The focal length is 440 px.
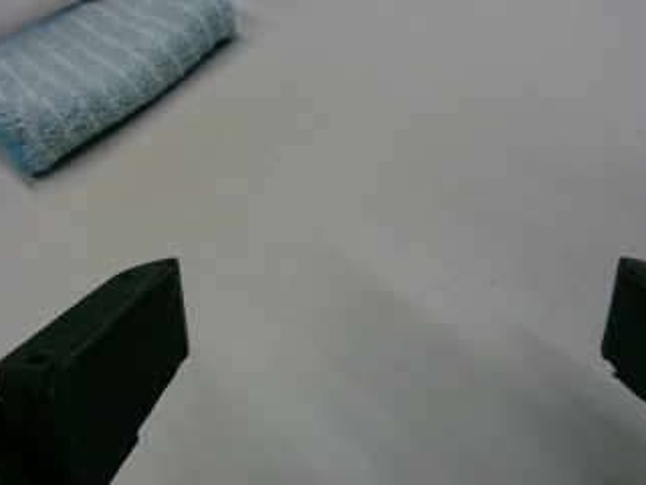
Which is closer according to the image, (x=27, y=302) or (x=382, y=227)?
(x=382, y=227)

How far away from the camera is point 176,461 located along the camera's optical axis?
0.13 meters

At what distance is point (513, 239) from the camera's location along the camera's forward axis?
5.61 inches

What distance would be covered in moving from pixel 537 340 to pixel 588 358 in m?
0.01

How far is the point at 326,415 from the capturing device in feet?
0.42

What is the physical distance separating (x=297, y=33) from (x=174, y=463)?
22.7 cm

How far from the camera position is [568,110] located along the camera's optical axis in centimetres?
16.8

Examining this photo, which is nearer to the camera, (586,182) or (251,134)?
(586,182)

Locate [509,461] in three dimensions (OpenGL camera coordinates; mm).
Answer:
(47, -56, -108)

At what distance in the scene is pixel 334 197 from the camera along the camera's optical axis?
0.577 ft

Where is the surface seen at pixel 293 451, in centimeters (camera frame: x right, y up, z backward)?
(-0.8, -5.9, -12.5)

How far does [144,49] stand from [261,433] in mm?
221

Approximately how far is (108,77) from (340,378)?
211mm

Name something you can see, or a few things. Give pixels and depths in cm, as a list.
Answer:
- towel (85, 69): 25.4 cm

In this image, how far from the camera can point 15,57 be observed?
28.1cm

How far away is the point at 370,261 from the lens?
0.15 metres

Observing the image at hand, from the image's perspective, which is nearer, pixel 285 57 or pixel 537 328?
pixel 537 328

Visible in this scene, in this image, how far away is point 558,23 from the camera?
199 mm
